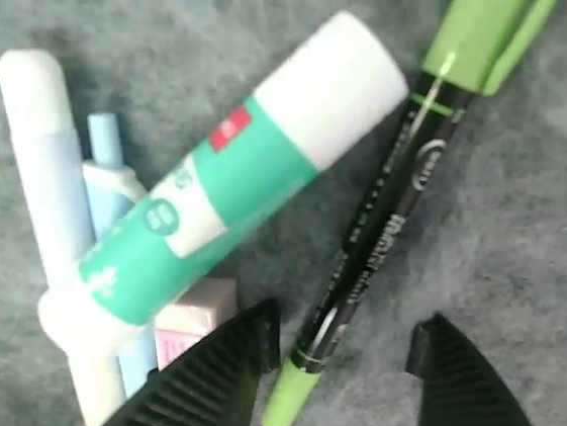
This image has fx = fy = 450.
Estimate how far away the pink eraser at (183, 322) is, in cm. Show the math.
Actual span ≈ 2.5 cm
Edges: (155, 343), (235, 284)
Span in the image = √((235 − 155)² + (343 − 284)²) = 99 px
Distance from the camera = focal length × actual span ÷ span in the image = 450 × 2.5 ÷ 99 = 11.4 cm
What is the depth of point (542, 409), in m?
0.131
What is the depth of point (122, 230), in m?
0.095
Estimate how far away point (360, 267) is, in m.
0.107
